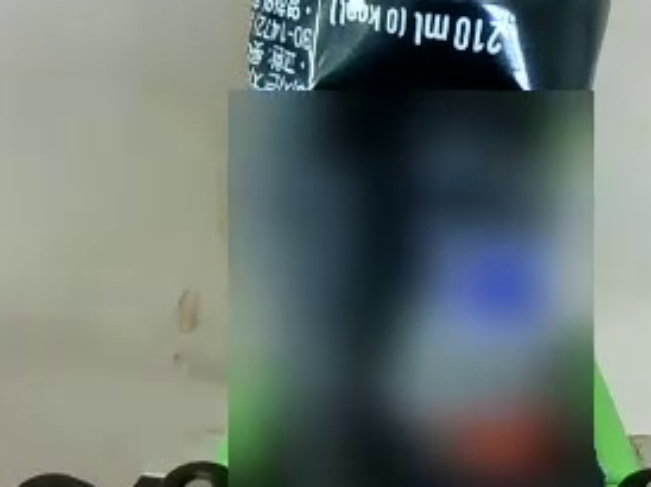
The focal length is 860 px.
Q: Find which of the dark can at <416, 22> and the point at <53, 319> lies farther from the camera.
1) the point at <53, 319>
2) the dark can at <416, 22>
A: 1
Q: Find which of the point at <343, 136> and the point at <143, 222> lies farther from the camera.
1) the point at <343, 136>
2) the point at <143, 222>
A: 2
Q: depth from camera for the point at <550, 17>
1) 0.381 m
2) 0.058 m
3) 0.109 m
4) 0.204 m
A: 3
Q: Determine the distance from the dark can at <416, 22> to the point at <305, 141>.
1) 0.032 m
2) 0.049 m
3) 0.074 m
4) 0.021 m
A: 4
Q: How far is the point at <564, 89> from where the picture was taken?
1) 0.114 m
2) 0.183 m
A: 1
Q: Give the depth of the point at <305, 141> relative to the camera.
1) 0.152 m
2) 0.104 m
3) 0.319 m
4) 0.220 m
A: 2
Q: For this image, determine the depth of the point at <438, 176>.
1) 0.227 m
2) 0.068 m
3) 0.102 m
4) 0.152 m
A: 3
